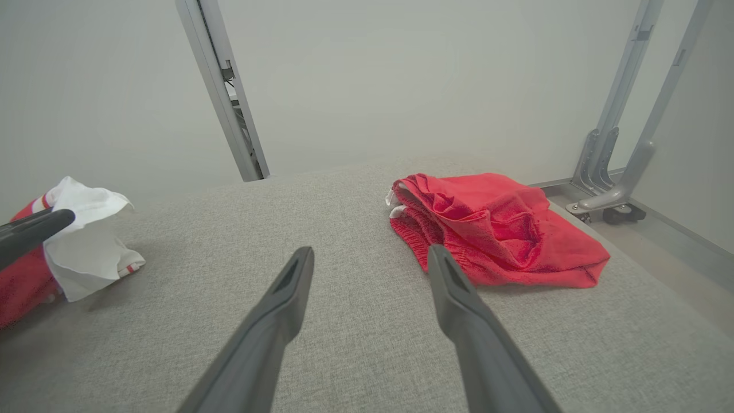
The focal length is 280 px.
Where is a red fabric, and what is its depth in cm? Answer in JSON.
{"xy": [480, 214], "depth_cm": 19.5}
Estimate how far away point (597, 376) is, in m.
0.159
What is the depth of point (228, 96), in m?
0.603
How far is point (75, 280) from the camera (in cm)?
19.8
